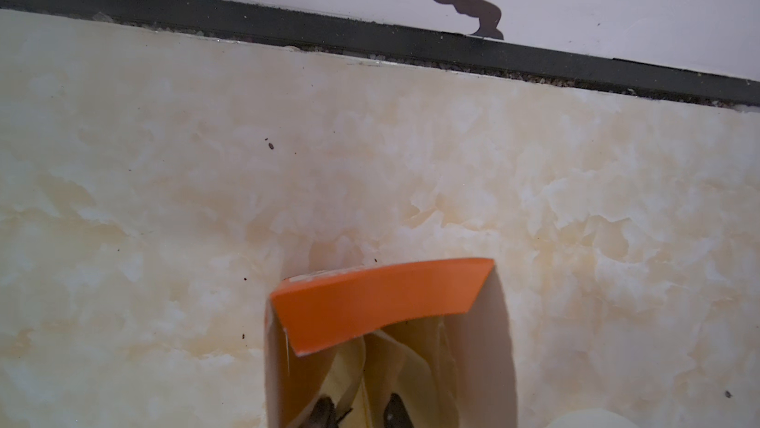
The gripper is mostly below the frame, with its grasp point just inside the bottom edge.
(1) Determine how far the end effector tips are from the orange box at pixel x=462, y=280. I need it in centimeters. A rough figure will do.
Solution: 5 cm
